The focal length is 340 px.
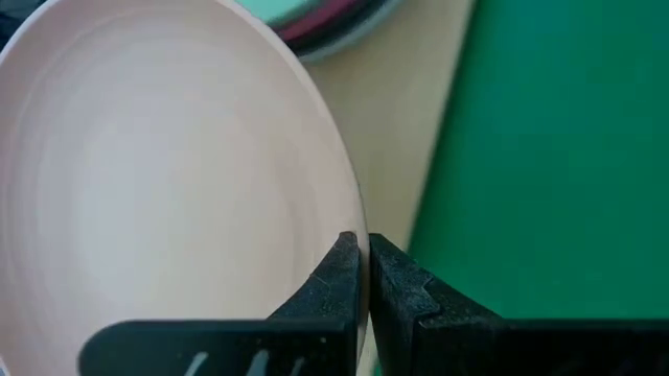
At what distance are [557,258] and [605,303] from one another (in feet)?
0.104

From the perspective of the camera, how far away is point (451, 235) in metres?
0.221

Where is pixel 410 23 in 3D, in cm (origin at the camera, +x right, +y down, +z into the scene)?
(4.2, -9.8, 19.6)

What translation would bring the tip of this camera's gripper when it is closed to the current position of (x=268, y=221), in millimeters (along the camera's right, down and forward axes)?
(-38, -7, 26)

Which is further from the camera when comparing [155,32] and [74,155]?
[74,155]

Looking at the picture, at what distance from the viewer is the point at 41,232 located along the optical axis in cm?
15.7

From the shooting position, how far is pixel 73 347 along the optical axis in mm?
156

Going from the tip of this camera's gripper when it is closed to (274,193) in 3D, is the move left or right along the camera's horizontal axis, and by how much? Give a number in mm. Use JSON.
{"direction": "left", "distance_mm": 35}

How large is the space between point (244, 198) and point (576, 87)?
0.638 feet

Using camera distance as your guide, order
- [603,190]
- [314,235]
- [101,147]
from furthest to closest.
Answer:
[603,190], [101,147], [314,235]

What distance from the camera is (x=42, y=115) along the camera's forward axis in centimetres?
14.8

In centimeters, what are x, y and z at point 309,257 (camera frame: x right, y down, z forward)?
(-1.0, 2.5, 12.9)

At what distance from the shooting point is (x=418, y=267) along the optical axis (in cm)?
7.7

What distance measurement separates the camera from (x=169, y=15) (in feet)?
0.419

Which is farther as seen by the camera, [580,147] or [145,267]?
[580,147]

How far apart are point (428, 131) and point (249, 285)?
0.406ft

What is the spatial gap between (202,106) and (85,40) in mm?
57

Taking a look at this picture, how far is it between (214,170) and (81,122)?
0.068m

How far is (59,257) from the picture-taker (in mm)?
158

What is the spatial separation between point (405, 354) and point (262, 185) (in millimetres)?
86

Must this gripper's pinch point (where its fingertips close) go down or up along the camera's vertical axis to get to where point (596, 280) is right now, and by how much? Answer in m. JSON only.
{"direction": "down", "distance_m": 0.030}

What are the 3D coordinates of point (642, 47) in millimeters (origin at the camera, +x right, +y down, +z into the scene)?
(164, -77, 180)

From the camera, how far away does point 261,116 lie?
4.98 inches

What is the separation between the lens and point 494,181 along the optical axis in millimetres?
210

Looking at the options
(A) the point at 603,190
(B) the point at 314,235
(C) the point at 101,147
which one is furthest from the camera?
(A) the point at 603,190

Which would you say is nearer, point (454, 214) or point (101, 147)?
point (101, 147)

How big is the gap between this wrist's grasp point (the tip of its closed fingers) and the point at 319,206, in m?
0.026
